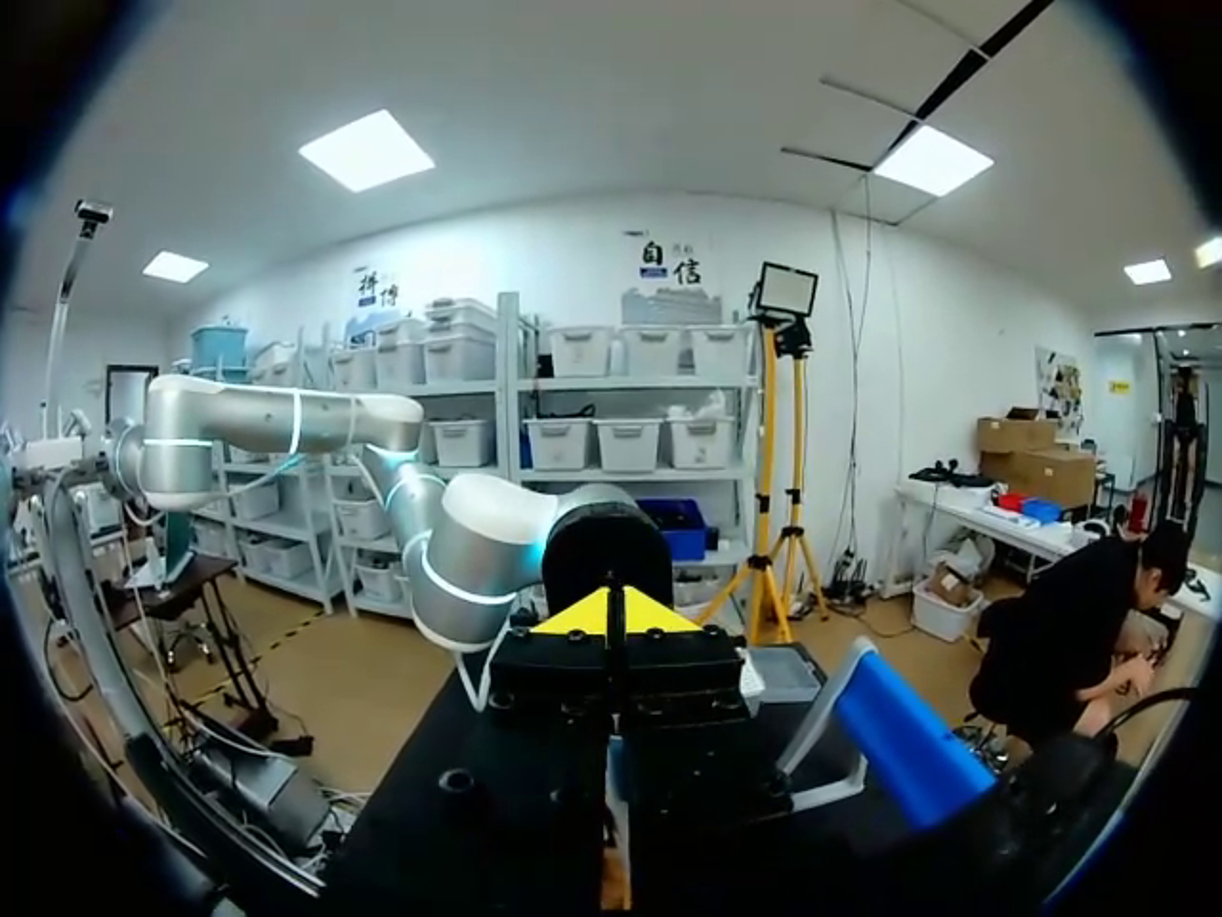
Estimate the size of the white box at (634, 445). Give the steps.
Actual size ≈ 24.6 cm
Endpoints: (600, 445), (657, 445)
Apparent size = 657 - 600 = 57 px
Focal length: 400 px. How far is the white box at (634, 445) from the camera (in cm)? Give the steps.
Distance from the camera = focal length × actual size / apparent size = 400 × 24.6 / 57 = 172.6 cm
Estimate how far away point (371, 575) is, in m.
1.995
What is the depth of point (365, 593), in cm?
206.3
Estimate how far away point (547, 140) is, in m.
1.619
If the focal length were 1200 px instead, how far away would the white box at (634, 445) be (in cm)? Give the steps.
Distance from the camera = focal length × actual size / apparent size = 1200 × 24.6 / 57 = 517.9 cm
